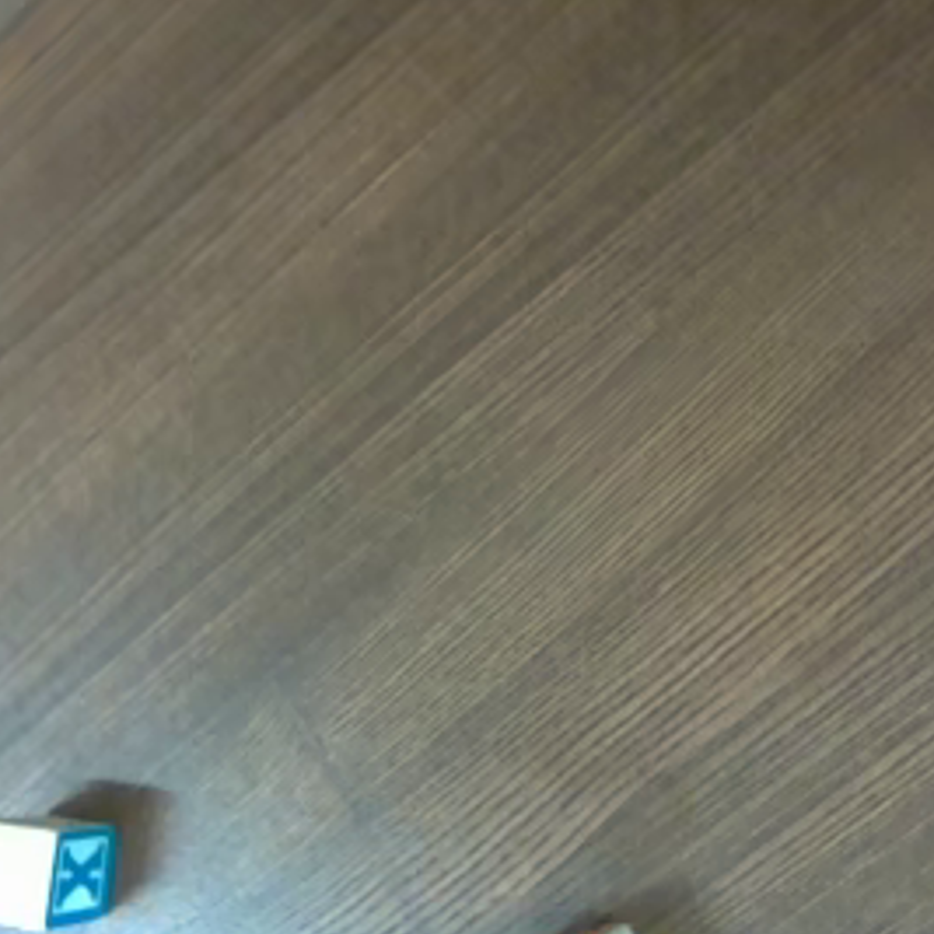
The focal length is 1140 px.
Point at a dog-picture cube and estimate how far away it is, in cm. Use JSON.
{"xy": [43, 858], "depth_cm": 34.2}
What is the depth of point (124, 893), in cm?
36.5
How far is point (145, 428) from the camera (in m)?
0.40
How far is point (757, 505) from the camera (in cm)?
32.5
